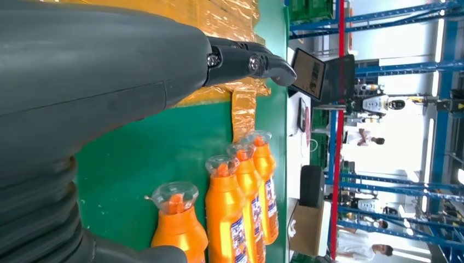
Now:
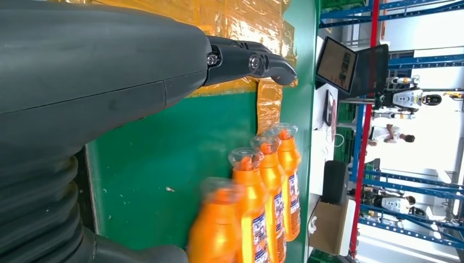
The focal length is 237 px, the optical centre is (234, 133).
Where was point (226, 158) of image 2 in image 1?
[203, 166]
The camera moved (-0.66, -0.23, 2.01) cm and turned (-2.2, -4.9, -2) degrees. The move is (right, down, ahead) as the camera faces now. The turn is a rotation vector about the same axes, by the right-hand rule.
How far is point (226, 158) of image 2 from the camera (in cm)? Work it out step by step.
Match in image 1: (203, 166)
Lens distortion: small
Without the rotation = (203, 166) rotated by (2.2, 4.9, 2) degrees = (223, 156)
Parallax in x = 223 - 226 = -3 px, too small to triangulate
Depth ≈ 42.6 cm
